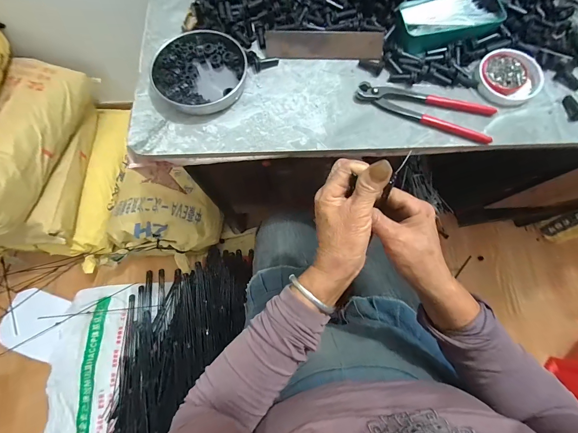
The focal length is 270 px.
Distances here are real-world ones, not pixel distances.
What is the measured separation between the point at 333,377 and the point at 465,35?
53.8cm

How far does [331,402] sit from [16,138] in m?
1.094

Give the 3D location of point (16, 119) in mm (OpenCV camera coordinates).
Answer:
(-836, -298, 834)

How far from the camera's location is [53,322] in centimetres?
111.5

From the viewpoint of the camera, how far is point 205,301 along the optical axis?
948mm

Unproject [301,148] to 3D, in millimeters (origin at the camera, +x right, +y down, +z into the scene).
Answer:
(18, -99, 399)

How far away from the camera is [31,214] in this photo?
34.36 inches

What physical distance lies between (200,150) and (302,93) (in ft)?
0.588

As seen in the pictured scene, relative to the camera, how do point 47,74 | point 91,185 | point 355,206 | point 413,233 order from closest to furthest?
point 355,206
point 413,233
point 47,74
point 91,185

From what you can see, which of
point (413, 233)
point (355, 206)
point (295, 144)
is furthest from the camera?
point (295, 144)

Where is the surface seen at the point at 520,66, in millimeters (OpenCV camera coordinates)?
(355, -230, 417)

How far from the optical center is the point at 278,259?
533 millimetres

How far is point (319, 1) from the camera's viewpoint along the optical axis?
0.450 m

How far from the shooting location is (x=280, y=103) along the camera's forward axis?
0.418 meters

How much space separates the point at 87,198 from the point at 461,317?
125.4cm

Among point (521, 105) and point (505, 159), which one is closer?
point (521, 105)

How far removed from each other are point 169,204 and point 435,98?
33.75 inches

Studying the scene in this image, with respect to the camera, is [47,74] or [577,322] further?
[577,322]

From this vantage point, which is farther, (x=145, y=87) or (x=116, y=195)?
(x=116, y=195)

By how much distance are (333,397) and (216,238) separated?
0.847 metres

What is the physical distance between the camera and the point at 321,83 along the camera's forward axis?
42.5 centimetres

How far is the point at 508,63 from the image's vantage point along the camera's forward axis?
42.1 centimetres

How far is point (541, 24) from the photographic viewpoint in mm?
438
